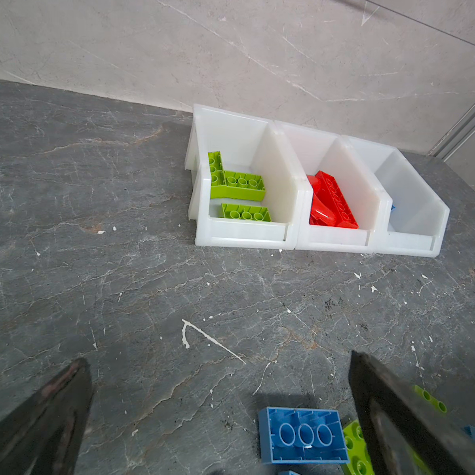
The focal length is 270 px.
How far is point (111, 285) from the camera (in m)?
0.255
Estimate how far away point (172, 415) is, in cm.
20.6
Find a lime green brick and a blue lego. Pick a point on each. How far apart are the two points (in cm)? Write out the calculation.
Lime green brick: at (236, 211), depth: about 31.6 cm
Blue lego: at (300, 434), depth: about 20.2 cm
Difference in the image plane: about 17.0 cm
Depth difference = 31.6 - 20.2 = 11.4 cm
Distance = sqrt(difference in the image plane^2 + depth difference^2) = sqrt(17.0^2 + 11.4^2) = 20.5 cm
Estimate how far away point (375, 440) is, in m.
0.083
